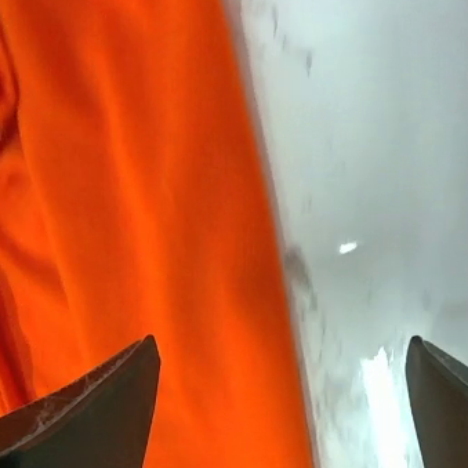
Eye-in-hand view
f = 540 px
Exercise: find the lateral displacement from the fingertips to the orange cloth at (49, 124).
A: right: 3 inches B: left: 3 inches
B
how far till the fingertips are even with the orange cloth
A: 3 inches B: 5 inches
A
